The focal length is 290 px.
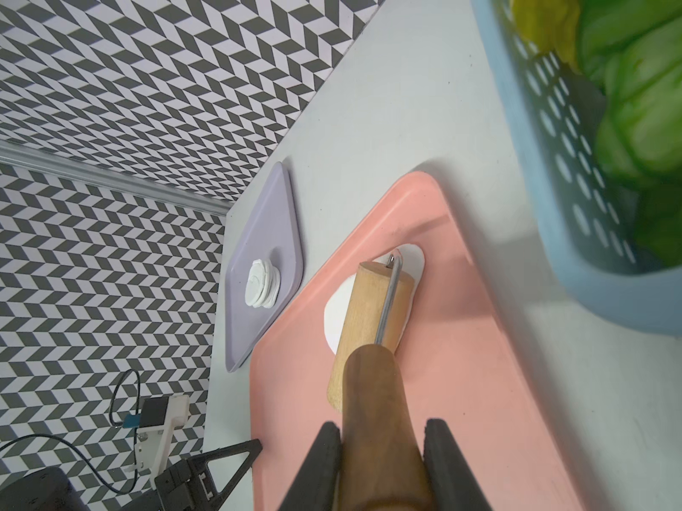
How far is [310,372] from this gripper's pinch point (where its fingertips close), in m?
0.23

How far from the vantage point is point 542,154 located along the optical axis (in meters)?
0.07

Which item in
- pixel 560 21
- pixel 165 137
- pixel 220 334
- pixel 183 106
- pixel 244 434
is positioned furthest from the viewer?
pixel 220 334

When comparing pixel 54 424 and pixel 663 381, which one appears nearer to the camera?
pixel 663 381

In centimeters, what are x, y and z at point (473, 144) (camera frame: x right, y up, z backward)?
(9.0, 7.0, -18.9)

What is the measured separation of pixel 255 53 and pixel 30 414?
723 mm

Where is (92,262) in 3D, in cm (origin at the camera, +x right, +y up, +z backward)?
(-53.2, -1.5, -65.9)

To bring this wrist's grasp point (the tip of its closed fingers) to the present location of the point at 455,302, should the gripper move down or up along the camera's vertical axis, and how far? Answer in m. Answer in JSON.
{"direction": "up", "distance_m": 0.026}

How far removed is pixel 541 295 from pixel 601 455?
2.63 inches

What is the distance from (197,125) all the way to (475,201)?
0.53 m

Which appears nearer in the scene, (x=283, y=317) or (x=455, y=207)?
(x=455, y=207)

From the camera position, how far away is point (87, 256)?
65.6 centimetres

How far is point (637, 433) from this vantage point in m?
0.10

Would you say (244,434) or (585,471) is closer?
(585,471)

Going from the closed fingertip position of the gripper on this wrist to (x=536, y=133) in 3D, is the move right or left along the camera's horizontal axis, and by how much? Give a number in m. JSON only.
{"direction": "right", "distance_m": 0.043}

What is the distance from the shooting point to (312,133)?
40.5 centimetres

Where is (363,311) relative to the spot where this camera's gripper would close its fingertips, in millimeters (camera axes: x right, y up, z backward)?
(8, 19, -91)

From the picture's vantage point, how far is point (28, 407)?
57.1 cm

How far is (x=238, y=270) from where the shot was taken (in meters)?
0.59

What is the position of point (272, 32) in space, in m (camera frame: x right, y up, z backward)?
(-0.084, 0.262, -0.377)

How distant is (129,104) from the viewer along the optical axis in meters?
0.50

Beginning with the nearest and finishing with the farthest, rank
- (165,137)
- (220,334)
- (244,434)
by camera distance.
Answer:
(244,434) → (165,137) → (220,334)

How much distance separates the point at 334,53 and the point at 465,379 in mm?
411

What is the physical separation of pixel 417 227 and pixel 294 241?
0.658 ft

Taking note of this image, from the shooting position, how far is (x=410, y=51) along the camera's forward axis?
263mm

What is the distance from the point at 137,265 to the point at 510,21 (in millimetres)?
815

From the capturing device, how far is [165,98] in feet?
1.59
